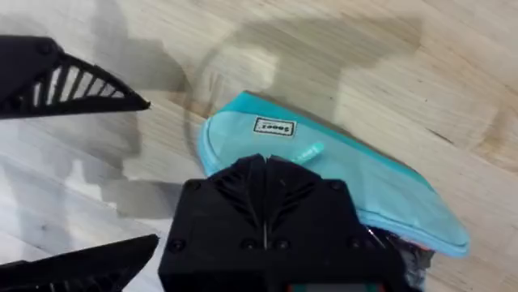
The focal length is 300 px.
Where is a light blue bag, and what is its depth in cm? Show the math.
Pixel: (254, 128)
Opposite edges: (203, 125), (447, 207)
Size in the image = √((447 - 203)² + (207 - 125)²) = 257 px
True size ≈ 21.3 cm
Depth = focal length × true size / size in the image = 300 × 21.3 / 257 = 24.9 cm
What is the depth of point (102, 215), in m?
0.324
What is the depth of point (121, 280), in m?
0.201
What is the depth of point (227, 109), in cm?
25.7
